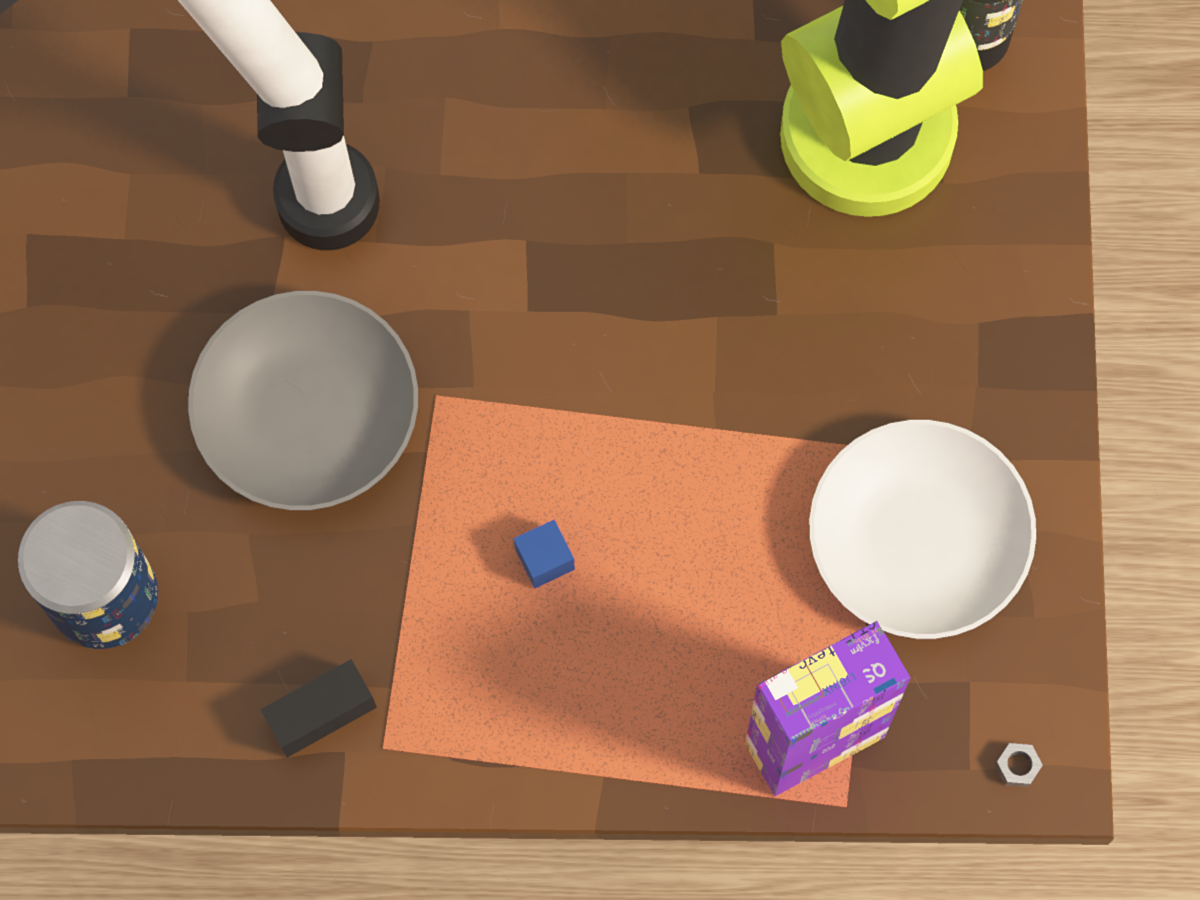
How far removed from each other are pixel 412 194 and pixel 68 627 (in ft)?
1.283

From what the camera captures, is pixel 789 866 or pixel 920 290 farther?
pixel 789 866

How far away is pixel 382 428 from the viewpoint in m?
2.030

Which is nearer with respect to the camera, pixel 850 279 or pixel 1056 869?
pixel 850 279

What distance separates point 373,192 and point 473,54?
13.8 centimetres

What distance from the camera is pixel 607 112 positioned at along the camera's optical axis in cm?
210.5

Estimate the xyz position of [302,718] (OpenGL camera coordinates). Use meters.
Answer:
(-0.193, -0.174, -1.949)

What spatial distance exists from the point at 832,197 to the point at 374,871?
1.010 metres

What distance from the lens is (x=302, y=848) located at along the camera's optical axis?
2.816 meters

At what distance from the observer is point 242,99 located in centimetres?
211.0

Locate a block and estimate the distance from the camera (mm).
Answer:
[319,708], 1951 mm

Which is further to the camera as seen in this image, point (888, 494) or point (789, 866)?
point (789, 866)

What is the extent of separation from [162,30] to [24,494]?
350 mm

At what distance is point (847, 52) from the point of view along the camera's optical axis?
1.906m

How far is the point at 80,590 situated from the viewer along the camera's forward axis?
1.897 m

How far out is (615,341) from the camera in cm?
205.7

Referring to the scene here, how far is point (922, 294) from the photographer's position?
2.065m

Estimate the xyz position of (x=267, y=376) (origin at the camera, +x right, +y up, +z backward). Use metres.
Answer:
(-0.227, 0.050, -2.047)

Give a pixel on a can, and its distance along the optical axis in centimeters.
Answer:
[88, 574], 189.9 centimeters
